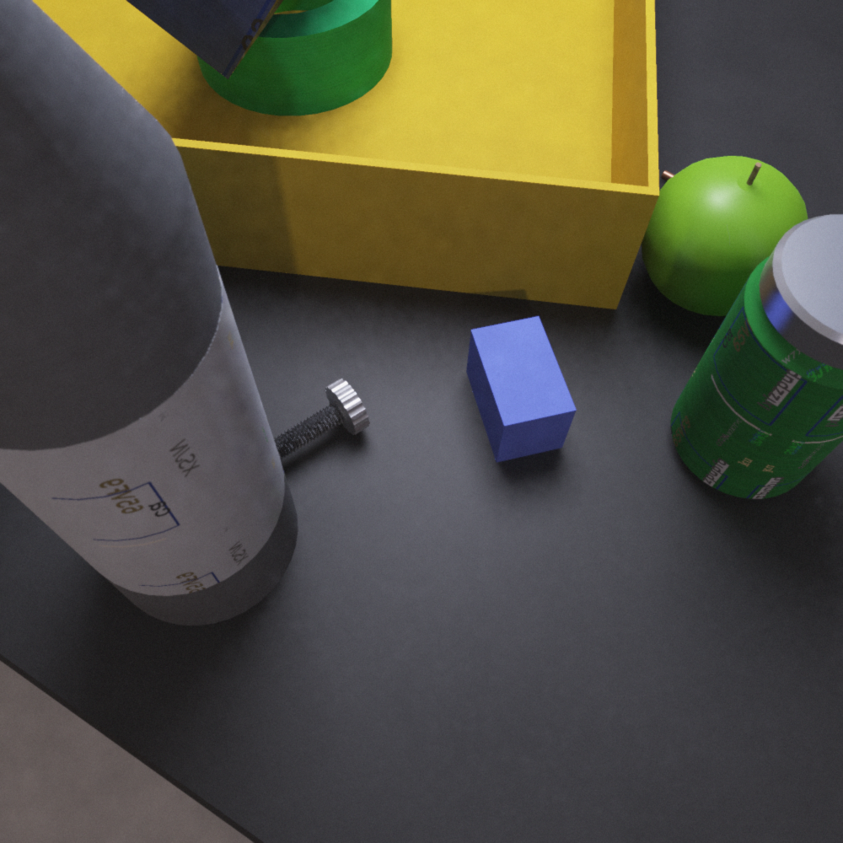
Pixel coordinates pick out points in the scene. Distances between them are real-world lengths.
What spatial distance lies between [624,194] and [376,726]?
22.7 centimetres

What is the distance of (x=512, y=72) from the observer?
1.509ft

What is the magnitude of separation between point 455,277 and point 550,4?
0.765 ft

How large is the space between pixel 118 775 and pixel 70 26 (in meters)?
0.816

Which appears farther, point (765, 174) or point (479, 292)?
point (479, 292)

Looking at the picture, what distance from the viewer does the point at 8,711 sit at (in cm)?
96.6

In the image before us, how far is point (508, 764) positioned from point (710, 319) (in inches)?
8.84

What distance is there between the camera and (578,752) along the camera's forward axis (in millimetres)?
284

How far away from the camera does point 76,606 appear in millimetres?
307

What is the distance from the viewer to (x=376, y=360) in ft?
1.197

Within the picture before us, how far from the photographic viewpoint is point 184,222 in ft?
0.529

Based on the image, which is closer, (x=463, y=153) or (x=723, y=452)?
(x=723, y=452)

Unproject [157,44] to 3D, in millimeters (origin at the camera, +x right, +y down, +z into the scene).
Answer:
(-157, -225, 468)

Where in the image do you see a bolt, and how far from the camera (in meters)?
[326, 420], 0.332 meters

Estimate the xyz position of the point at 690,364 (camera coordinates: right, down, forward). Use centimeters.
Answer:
(12.5, -2.6, 36.6)

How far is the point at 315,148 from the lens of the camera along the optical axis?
42.7 centimetres

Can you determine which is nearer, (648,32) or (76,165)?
(76,165)

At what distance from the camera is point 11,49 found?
0.125 metres
